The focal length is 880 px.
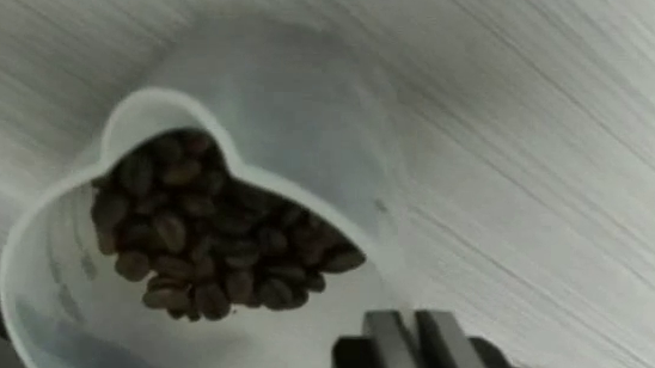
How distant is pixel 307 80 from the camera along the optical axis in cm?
20.3

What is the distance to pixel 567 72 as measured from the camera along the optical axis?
0.247 metres

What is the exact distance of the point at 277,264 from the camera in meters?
0.204

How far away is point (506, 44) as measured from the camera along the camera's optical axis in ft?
0.787

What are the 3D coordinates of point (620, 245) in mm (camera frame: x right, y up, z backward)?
(92, -20, -287)

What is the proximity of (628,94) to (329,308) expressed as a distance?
0.353ft

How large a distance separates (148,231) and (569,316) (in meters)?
0.165

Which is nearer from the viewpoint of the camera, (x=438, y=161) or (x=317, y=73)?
(x=317, y=73)

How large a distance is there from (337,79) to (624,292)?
140mm

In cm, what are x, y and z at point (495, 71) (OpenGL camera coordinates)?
(4.4, 3.0, -24.4)

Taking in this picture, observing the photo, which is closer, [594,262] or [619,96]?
[619,96]

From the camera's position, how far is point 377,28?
232 mm

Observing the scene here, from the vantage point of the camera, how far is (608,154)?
26.5 centimetres

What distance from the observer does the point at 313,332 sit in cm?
29.0

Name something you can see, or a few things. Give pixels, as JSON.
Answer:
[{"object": "jar", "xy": [305, 100]}]

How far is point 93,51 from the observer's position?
226 mm

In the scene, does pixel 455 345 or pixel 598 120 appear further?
pixel 598 120

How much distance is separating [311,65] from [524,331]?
0.139 meters
